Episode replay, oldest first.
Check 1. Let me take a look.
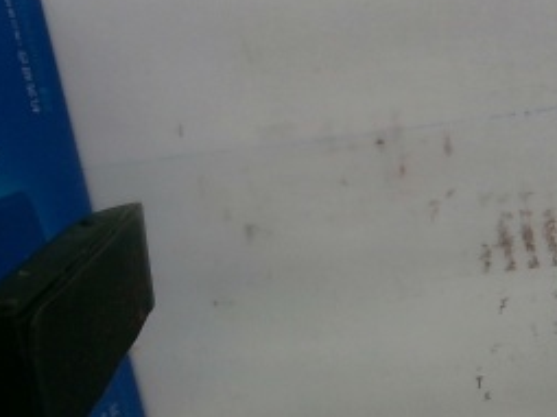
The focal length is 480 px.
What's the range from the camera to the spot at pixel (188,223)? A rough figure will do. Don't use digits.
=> Twenty-four centimetres
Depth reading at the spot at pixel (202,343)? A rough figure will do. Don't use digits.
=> Twenty-five centimetres
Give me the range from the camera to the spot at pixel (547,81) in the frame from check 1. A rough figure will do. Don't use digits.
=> Twenty-one centimetres
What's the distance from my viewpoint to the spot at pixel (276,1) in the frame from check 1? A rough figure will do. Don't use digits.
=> Twenty-one centimetres
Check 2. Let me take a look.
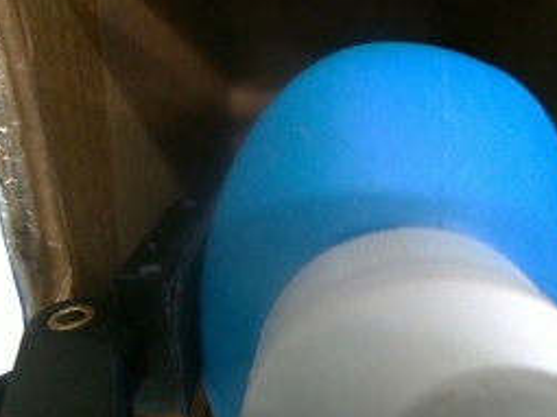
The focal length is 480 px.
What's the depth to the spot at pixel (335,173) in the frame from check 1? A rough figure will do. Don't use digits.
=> Twenty-three centimetres
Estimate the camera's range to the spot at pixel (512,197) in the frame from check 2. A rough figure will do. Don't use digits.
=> Seven centimetres
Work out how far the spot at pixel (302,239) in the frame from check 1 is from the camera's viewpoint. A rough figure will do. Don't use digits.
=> Twenty-four centimetres
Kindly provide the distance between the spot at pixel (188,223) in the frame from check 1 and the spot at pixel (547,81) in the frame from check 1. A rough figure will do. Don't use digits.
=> Eighteen centimetres
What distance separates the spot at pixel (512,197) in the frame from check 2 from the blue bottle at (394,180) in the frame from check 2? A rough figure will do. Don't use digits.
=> Two centimetres
